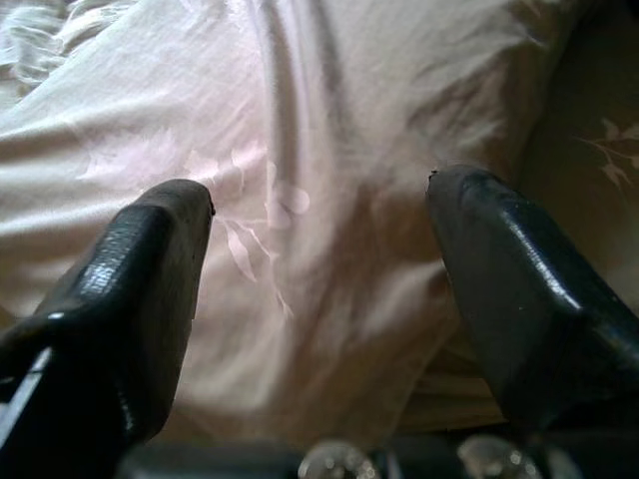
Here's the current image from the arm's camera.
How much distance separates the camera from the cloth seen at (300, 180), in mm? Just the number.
200
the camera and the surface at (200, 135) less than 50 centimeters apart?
yes
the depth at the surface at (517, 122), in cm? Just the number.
23.8
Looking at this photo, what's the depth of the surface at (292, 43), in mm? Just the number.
264
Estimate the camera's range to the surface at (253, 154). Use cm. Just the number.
22.3
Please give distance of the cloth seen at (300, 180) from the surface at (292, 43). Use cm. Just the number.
11.8
